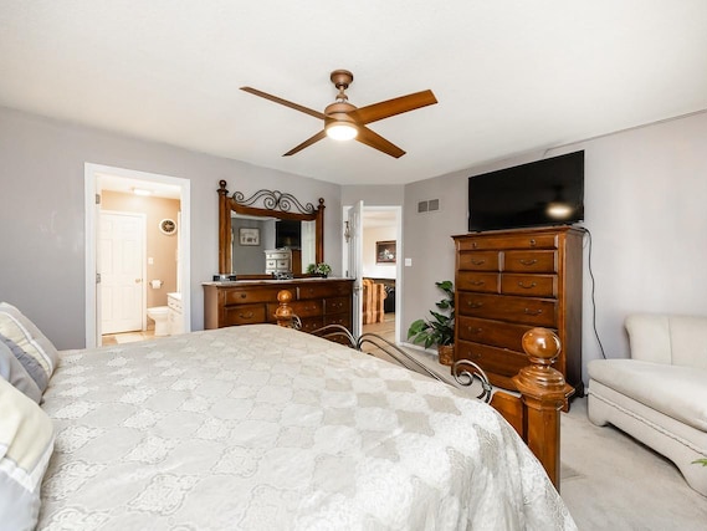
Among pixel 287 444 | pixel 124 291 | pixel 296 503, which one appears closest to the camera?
pixel 296 503

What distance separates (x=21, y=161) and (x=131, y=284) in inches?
128

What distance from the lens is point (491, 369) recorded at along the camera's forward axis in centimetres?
319

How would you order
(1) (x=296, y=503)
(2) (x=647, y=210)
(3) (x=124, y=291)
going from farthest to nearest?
(3) (x=124, y=291) > (2) (x=647, y=210) > (1) (x=296, y=503)

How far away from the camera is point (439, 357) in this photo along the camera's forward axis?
410 cm

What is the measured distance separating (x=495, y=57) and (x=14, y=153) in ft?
12.4

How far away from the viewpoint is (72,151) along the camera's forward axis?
9.50ft

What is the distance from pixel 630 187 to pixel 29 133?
529cm

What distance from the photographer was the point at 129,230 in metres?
5.46

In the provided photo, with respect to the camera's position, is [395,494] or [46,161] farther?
[46,161]

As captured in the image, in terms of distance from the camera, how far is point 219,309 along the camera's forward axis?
328 cm

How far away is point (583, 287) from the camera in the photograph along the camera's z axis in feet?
10.3

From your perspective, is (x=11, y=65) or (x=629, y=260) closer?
(x=11, y=65)

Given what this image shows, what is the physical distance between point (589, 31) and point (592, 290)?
2329 millimetres

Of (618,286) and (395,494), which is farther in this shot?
(618,286)

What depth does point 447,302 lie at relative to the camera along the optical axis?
4273 millimetres

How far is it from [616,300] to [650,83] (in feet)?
5.92

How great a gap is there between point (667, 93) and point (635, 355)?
6.46 ft

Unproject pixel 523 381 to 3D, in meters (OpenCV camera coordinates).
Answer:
(0.60, 0.41, 1.10)

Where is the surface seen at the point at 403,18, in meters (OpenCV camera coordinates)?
(0.25, -1.24, 1.59)

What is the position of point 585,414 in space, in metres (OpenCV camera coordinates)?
(1.97, 1.27, 2.67)

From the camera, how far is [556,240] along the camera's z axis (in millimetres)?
2767

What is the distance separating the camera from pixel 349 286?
436 cm
